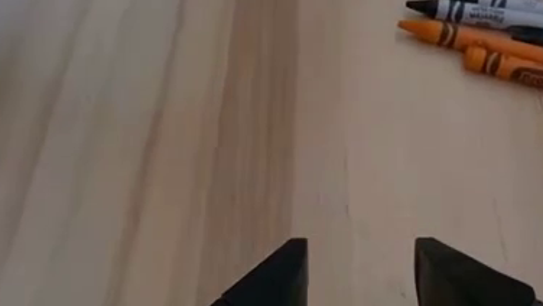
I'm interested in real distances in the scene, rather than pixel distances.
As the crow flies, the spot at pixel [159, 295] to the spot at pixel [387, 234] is seven centimetres.
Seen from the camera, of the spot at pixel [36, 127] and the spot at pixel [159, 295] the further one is the spot at pixel [36, 127].
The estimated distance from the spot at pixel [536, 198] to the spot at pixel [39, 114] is eighteen centimetres.
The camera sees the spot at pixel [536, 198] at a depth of fifteen centimetres.
